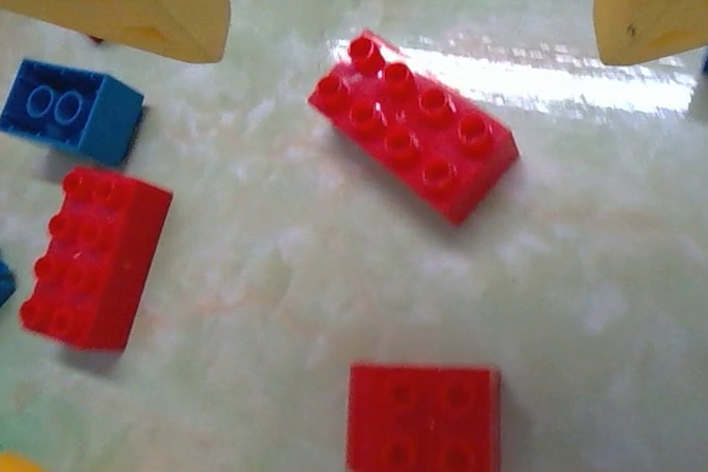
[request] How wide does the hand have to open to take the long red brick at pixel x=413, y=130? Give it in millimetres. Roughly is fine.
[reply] approx. 30 mm
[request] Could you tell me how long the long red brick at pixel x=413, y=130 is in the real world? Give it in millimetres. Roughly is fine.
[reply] approx. 65 mm
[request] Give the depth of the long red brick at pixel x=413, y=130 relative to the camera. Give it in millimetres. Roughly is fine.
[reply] approx. 172 mm
